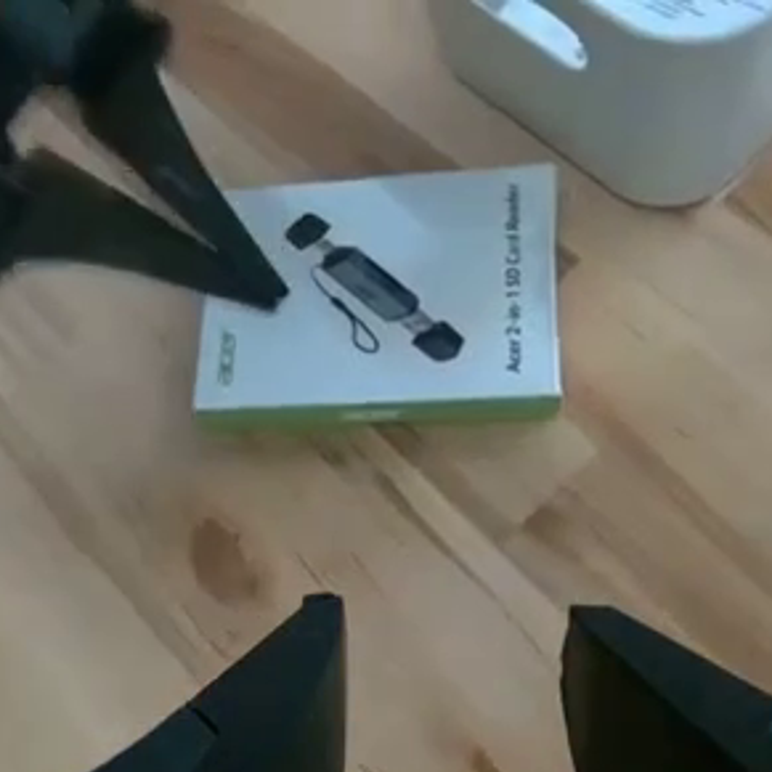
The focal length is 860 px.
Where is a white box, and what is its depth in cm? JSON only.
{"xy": [415, 253], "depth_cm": 28.0}
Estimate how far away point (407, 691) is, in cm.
25.2
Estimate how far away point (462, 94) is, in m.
0.317
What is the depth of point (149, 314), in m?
0.315
